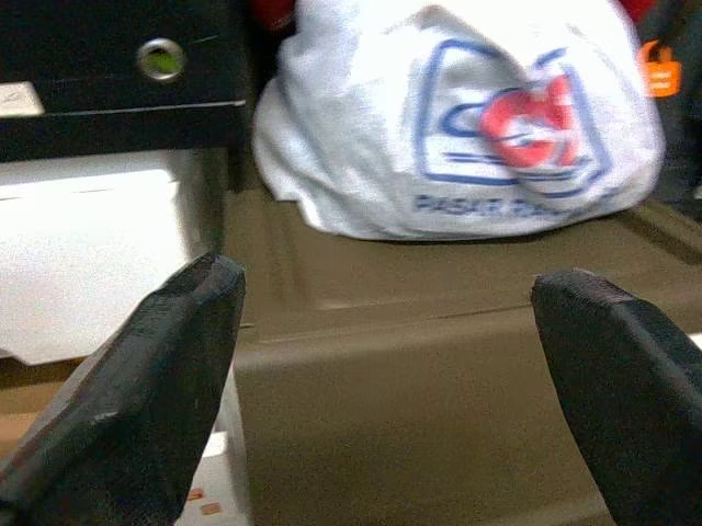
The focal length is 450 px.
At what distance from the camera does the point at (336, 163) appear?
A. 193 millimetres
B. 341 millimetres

B. 341 millimetres

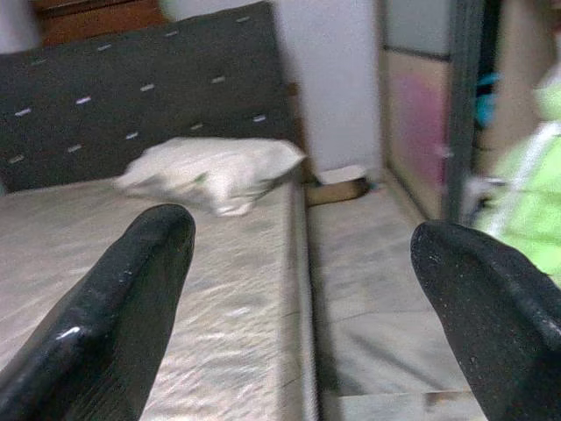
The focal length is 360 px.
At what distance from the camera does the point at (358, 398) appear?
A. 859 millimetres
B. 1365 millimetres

A. 859 millimetres

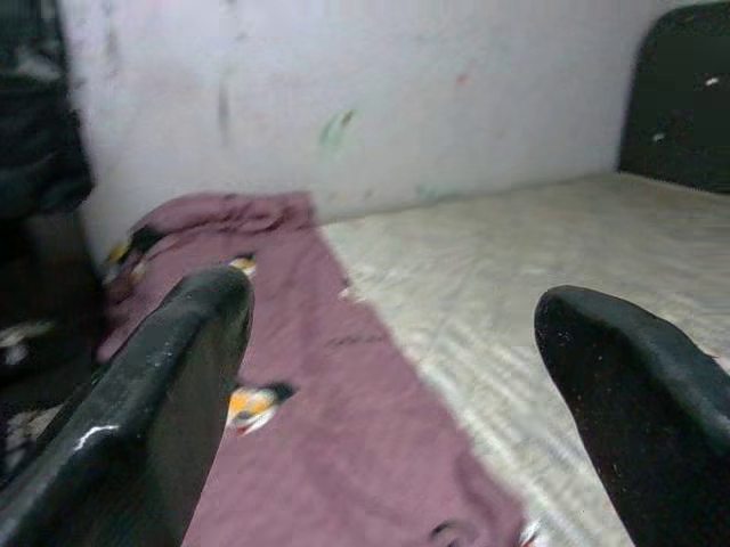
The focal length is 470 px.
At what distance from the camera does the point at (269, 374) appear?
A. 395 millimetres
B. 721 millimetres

B. 721 millimetres

